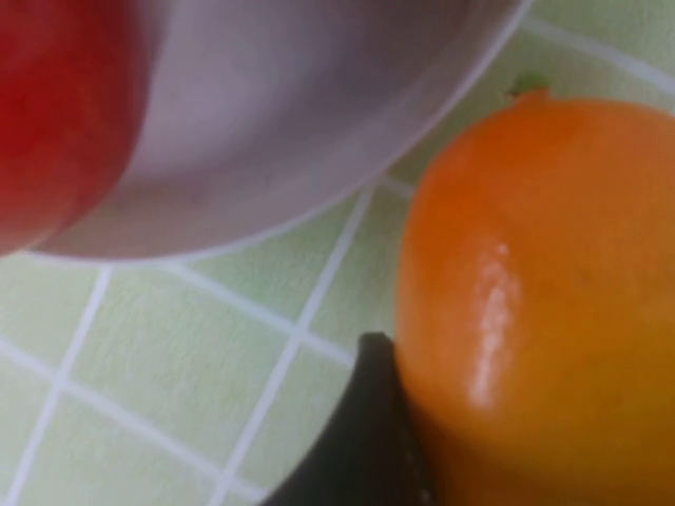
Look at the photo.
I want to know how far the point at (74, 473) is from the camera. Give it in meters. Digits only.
0.190
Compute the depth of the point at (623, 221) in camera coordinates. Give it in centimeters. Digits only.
7.9
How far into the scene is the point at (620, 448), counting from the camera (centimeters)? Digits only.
7.7
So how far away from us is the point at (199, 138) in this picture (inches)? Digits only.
6.6
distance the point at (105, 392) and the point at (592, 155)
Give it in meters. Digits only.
0.151
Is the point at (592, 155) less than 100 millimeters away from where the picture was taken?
yes
